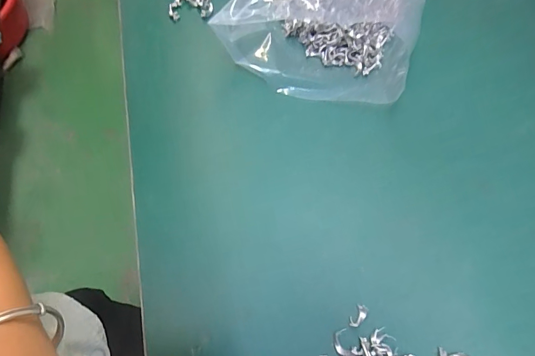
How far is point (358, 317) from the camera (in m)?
0.288
